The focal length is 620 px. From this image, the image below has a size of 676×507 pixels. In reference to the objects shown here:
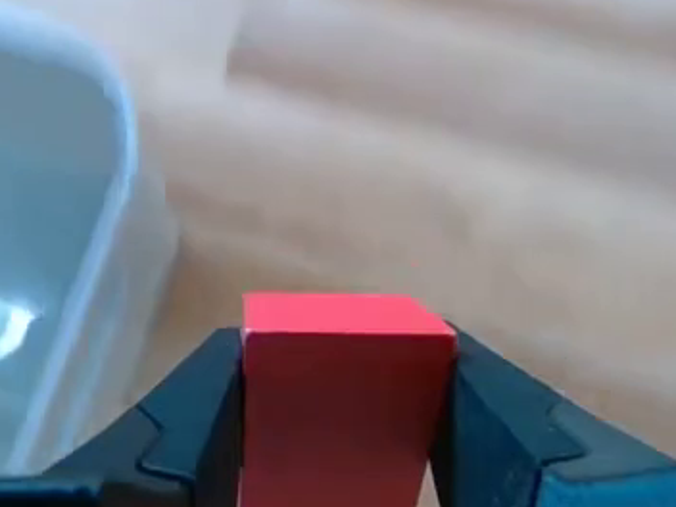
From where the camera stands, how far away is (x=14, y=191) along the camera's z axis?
0.21m

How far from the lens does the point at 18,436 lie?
19.5 cm

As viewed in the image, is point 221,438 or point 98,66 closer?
point 221,438

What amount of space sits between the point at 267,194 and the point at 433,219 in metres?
0.06

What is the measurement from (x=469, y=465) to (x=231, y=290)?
13.6 cm

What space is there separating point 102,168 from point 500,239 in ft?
0.45

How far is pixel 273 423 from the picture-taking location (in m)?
0.09

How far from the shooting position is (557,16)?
0.23 meters

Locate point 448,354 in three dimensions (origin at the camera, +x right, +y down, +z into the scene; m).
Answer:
(0.015, 0.014, 0.090)

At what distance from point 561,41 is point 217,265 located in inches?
5.58

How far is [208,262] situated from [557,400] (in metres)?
0.14

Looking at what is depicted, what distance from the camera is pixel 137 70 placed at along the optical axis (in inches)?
8.58

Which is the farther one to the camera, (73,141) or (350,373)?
(73,141)

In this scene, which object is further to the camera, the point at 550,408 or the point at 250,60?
the point at 250,60

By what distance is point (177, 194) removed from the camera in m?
0.21

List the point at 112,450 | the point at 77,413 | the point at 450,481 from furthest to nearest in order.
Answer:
the point at 77,413 → the point at 450,481 → the point at 112,450

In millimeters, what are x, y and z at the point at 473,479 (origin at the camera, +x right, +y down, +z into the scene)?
(16, 28, 79)

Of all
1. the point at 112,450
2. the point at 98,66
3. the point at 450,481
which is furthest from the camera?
the point at 98,66

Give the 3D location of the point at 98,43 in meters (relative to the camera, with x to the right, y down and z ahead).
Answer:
(-0.088, -0.077, 0.220)

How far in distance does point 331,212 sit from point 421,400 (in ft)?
0.41

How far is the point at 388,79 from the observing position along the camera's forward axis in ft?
0.72

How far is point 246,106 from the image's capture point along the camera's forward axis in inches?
8.52

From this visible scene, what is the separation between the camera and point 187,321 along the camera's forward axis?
20.3cm
